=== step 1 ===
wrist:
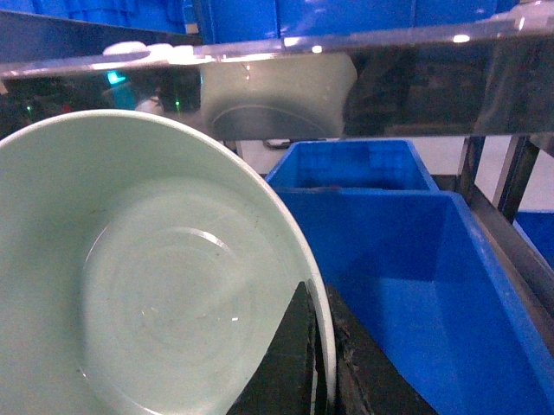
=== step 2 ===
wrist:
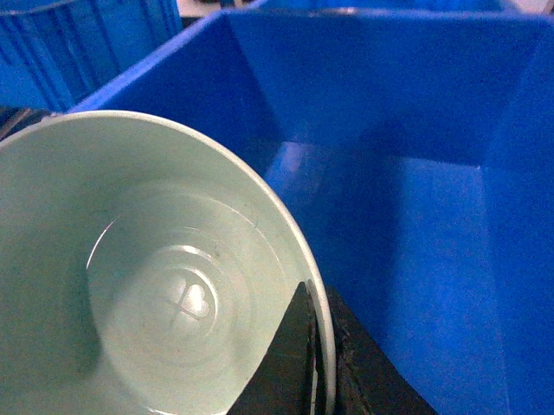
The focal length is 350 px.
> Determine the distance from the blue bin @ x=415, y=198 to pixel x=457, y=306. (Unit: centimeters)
13.6 cm
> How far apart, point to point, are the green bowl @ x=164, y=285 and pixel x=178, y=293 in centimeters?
0.6 cm
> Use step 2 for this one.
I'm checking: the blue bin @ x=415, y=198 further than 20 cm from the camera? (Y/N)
Y
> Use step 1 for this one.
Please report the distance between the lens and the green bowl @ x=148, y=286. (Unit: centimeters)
12.8 cm
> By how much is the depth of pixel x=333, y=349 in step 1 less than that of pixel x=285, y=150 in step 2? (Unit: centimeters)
41.0 cm
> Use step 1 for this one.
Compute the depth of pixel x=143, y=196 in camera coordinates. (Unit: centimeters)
12.3 cm
